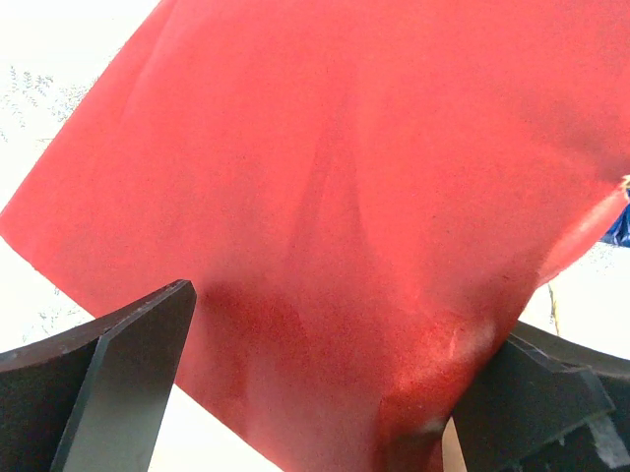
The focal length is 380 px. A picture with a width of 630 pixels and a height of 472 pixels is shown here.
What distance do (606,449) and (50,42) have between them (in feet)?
1.43

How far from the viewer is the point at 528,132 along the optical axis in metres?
0.12

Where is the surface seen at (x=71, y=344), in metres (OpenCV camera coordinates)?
(-0.055, 0.023, 0.084)

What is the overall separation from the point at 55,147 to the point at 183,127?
87 mm

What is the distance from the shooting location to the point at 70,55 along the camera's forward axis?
0.33m

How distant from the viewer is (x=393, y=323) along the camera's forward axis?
119 mm

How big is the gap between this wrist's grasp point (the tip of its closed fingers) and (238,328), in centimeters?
3.1

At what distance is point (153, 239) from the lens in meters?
0.17

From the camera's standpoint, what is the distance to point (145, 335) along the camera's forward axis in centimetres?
10.8

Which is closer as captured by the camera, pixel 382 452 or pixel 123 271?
pixel 382 452

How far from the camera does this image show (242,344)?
14.8 cm

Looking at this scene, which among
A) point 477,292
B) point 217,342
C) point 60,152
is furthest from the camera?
point 60,152

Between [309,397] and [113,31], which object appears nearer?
[309,397]

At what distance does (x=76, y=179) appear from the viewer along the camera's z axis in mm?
200

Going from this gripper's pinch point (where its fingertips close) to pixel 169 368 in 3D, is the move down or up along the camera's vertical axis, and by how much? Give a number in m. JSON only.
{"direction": "down", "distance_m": 0.024}

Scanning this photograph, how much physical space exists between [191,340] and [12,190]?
0.26m

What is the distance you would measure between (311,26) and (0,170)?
29.6 cm

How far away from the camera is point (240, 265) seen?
0.504 ft

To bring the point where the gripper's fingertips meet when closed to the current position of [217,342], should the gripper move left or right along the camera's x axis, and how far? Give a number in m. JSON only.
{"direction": "left", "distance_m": 0.037}

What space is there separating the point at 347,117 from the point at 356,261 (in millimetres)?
58

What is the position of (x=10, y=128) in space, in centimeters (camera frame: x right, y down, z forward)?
(-25.6, -9.4, 31.3)

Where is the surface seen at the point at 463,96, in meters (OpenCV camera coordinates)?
(0.050, -0.050, 0.130)

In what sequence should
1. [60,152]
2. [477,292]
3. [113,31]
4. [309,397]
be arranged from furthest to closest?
[113,31], [60,152], [309,397], [477,292]

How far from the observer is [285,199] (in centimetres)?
15.2

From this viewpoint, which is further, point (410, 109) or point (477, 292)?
point (410, 109)

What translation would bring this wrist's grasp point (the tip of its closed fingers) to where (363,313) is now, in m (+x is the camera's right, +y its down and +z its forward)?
(0.019, 0.005, -0.024)

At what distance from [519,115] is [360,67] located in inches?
2.48
